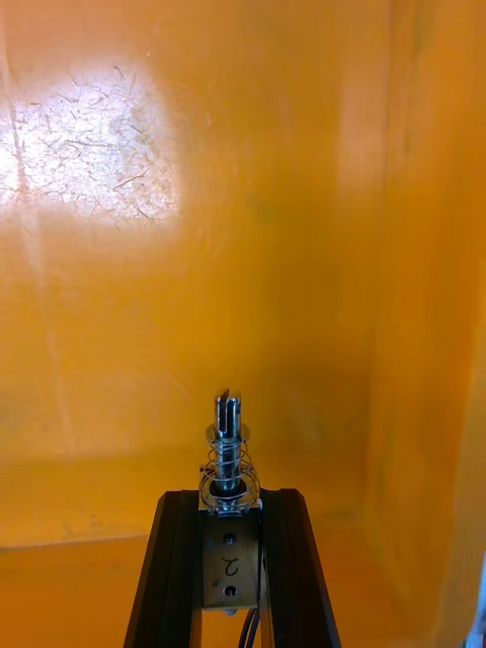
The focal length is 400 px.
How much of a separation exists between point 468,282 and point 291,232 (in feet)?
0.246

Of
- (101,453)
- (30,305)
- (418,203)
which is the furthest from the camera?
(101,453)

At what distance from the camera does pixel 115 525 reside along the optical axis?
211 mm

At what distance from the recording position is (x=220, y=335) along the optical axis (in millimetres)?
187

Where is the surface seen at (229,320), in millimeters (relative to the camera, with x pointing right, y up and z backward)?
(-2, -3, -185)

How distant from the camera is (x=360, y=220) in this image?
0.581 ft

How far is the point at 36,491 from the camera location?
0.201m

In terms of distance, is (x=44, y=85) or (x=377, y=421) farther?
(x=377, y=421)

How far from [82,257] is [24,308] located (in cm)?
3.5

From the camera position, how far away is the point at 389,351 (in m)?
0.185

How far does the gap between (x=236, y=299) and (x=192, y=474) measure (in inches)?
3.78

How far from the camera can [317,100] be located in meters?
0.162

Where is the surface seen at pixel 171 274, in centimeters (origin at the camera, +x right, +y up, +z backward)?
(-2.7, 1.7, -17.7)

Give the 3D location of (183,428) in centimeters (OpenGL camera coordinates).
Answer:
(-2.5, -5.7, -19.9)

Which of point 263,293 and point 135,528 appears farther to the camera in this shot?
point 135,528

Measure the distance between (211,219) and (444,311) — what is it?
0.099 meters

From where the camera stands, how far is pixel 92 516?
20.8cm

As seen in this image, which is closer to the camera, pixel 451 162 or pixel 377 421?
pixel 451 162

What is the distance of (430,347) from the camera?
0.150m

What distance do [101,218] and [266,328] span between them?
8.8cm

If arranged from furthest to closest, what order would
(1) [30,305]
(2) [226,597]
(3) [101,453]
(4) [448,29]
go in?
(3) [101,453] → (1) [30,305] → (4) [448,29] → (2) [226,597]

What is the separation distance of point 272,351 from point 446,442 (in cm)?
8.1

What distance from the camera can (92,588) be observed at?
0.624 feet
